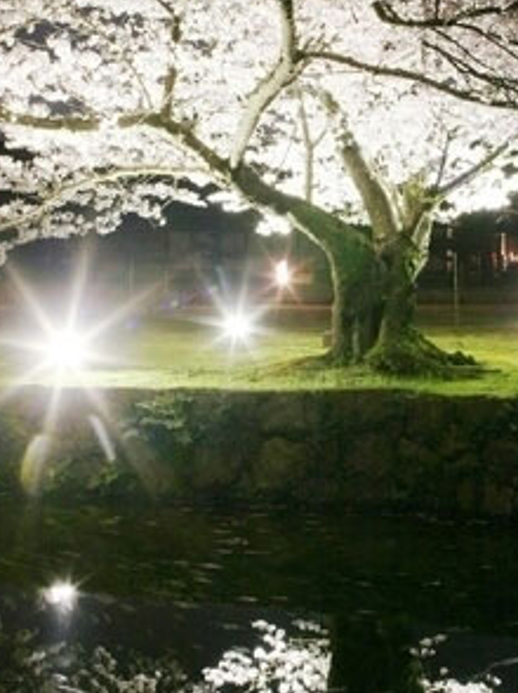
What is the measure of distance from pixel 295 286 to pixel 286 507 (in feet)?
97.2

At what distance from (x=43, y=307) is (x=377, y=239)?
59.6ft

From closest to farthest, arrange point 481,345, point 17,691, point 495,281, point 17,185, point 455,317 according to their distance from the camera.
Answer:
point 17,691 → point 17,185 → point 481,345 → point 455,317 → point 495,281

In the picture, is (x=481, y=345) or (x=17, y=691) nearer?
(x=17, y=691)

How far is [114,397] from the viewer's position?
44.8ft

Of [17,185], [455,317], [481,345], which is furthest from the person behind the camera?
[455,317]

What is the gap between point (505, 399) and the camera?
1242 centimetres

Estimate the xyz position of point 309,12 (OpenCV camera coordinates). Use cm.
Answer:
(60, -395, 1378)

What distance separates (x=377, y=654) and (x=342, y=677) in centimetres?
53

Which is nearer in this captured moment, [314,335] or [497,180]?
[497,180]

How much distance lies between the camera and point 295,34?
12987mm

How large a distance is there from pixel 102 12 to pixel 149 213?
13.4 feet

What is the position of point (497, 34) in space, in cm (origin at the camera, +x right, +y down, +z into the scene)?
(264, -344, 1275)

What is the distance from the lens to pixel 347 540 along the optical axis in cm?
1156

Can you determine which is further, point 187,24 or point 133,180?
point 133,180

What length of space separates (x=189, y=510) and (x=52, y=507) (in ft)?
4.84

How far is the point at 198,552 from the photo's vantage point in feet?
36.5

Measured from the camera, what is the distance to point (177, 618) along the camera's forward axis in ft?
29.8

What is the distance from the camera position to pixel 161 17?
14326 mm

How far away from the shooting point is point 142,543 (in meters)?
11.5

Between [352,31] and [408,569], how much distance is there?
6.36m

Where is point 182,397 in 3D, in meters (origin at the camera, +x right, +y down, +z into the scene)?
(-0.86, 0.56, 13.52)

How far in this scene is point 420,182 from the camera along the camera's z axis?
54.9 ft
